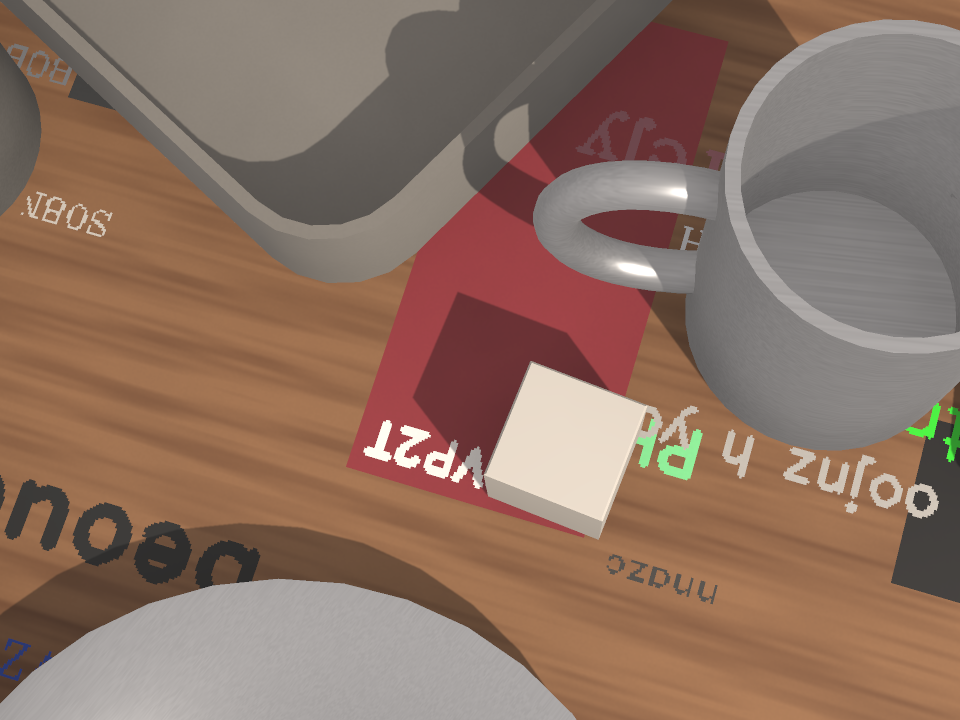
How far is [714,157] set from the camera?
1.262ft

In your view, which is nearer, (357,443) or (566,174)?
(566,174)

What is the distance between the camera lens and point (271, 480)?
14.49 inches

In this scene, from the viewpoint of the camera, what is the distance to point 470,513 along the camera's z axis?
1.194ft

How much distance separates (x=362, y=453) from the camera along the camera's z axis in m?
0.369

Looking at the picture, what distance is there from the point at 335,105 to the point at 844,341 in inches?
6.30

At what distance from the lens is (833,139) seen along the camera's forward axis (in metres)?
0.346

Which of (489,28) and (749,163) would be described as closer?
(749,163)

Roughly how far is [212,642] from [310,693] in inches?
0.97

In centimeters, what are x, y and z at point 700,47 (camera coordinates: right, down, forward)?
(5.6, -7.9, 39.2)

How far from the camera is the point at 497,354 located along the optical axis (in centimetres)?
37.4

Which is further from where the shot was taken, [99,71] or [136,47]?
[136,47]

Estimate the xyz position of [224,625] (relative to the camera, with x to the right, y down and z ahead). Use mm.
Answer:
(-57, 59, 344)

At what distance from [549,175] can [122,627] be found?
0.487 ft

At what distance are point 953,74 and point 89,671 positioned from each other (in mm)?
222

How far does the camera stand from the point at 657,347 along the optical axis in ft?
1.222

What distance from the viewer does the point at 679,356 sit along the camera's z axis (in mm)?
372
